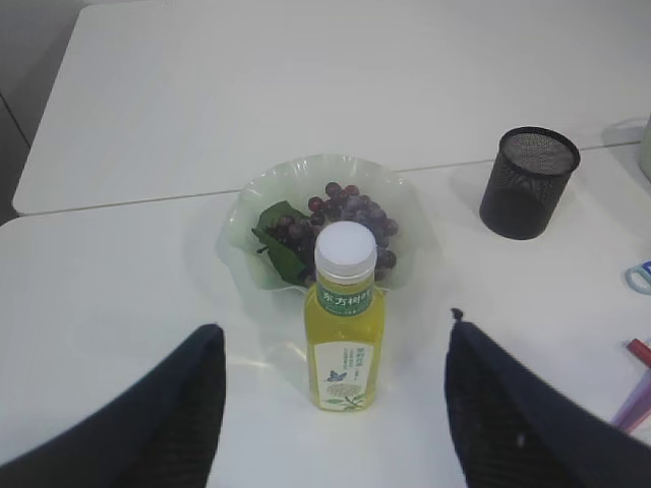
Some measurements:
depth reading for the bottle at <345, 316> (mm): 348
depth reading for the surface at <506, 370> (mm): 94
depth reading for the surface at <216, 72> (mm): 842
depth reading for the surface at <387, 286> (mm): 488
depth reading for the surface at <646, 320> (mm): 513
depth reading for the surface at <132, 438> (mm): 72
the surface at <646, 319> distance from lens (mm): 514
